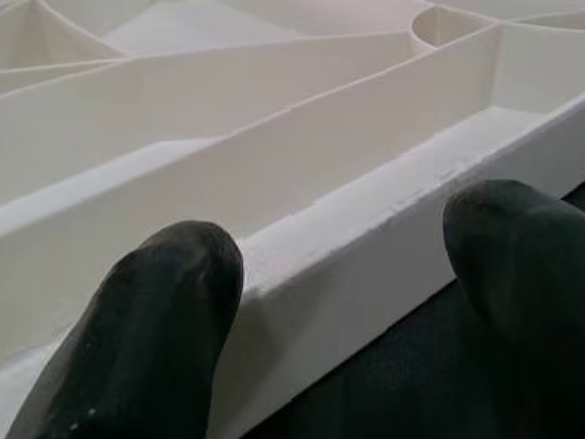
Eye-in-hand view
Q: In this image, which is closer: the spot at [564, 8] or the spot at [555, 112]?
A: the spot at [555, 112]
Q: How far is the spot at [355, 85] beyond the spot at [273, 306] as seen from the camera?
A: 2.2 inches
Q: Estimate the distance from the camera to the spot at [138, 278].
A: 2.9 inches
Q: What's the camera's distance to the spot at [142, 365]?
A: 2.5 inches
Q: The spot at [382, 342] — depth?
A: 5.5 inches
